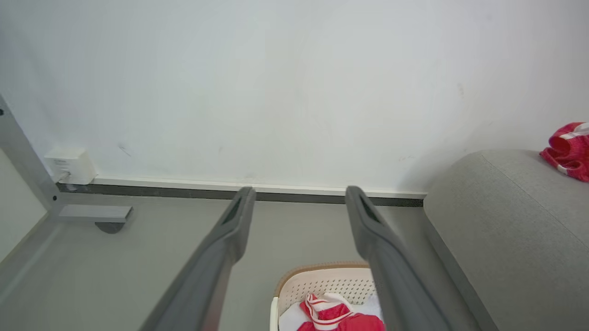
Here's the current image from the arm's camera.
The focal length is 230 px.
**Of pixel (512, 281) and pixel (163, 119), which one is farther from the camera?
[a] pixel (163, 119)
[b] pixel (512, 281)**
a

**depth check: pixel (413, 242) beyond pixel (321, 319)?
[a] No
[b] Yes**
b

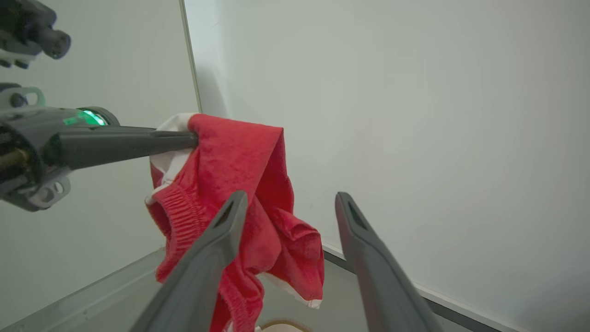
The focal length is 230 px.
**Of pixel (112, 167) and pixel (516, 145), which one is farther from the camera?
[a] pixel (516, 145)
[b] pixel (112, 167)**
b

**depth check: pixel (481, 128) beyond pixel (362, 23)?
[a] No
[b] Yes**
a

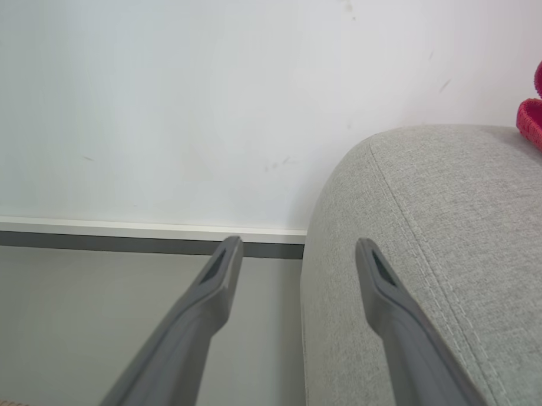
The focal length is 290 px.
**Of pixel (381, 50) and pixel (50, 242), which one is farther from the camera?
[a] pixel (50, 242)
[b] pixel (381, 50)**
a

**depth check: pixel (487, 160) beyond pixel (207, 389)?
[a] Yes
[b] No**
b

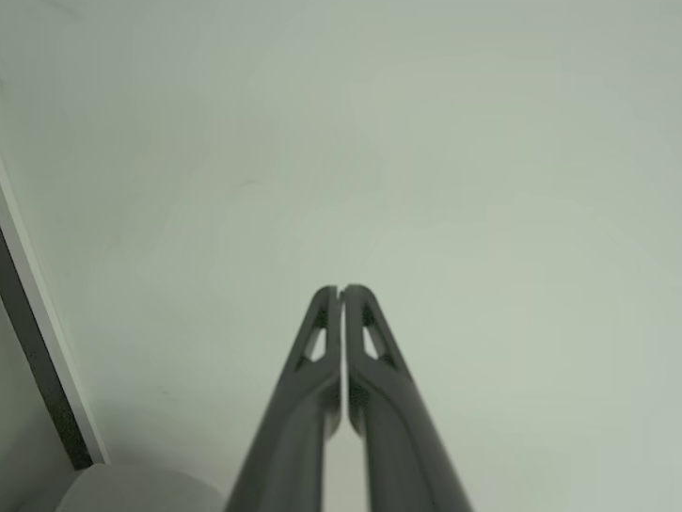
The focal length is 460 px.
**Of pixel (325, 109) and pixel (13, 420), which one is farther from the camera?
[a] pixel (13, 420)
[b] pixel (325, 109)**
a

